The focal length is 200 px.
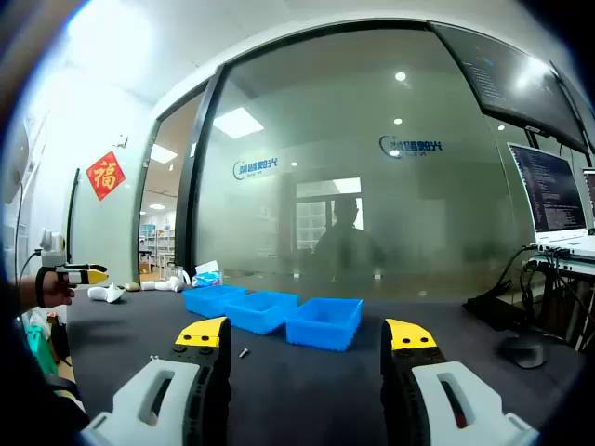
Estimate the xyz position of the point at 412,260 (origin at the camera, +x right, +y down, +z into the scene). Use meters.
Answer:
(0.337, 0.102, 0.557)

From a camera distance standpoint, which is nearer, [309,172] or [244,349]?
[244,349]

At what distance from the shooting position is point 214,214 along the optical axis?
0.872 meters

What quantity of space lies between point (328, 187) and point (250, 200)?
0.335 metres

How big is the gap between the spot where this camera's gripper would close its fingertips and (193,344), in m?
0.087

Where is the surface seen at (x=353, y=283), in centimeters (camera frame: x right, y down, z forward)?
(15.6, 18.3, 62.3)

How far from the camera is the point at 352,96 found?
68.3 centimetres

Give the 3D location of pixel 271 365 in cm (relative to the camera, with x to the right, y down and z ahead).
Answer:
(-5.2, 19.9, 23.2)

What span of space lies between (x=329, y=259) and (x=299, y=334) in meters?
0.377

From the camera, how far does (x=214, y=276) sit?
0.727 metres

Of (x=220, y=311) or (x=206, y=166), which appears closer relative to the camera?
(x=220, y=311)

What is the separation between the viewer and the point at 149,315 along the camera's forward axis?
13.01 inches

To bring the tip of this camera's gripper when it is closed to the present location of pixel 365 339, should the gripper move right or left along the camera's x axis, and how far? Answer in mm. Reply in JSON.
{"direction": "right", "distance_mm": 98}

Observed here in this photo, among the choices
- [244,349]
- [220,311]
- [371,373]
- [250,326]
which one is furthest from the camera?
[220,311]

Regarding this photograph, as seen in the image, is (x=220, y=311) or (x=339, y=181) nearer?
(x=220, y=311)

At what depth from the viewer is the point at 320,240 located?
67.9cm

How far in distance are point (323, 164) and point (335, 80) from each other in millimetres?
464

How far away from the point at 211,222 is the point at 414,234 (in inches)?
34.03

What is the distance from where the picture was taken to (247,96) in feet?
2.973

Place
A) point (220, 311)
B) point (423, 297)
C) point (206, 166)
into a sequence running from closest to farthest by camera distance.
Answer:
point (220, 311) → point (423, 297) → point (206, 166)

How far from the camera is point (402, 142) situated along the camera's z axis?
0.599 m

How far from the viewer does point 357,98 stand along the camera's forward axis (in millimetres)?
675

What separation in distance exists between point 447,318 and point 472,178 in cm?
48.0

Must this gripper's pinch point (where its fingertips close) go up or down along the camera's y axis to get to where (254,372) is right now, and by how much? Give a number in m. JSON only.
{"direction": "down", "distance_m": 0.141}

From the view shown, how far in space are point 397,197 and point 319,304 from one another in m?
0.419

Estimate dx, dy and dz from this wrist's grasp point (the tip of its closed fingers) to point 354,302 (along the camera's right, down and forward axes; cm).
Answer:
(9.6, 11.0, 28.2)

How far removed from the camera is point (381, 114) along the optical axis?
2.081 ft
